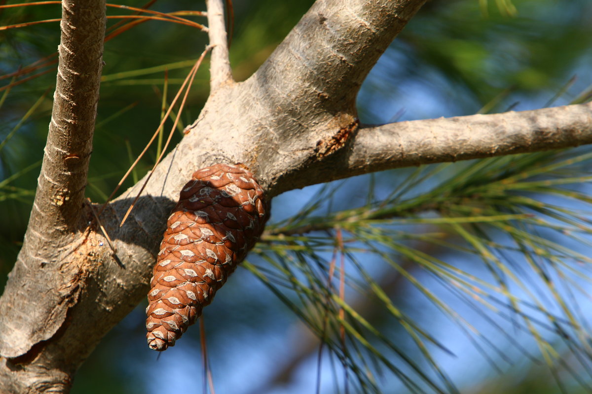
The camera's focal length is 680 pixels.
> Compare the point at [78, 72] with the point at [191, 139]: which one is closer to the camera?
That's the point at [78, 72].
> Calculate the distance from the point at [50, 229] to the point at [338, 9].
That's roughly 162 mm.
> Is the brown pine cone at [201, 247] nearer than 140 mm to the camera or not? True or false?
False
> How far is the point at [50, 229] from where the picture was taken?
304 mm from the camera.
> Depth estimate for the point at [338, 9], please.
The point at [338, 9] sits about 301 mm away.
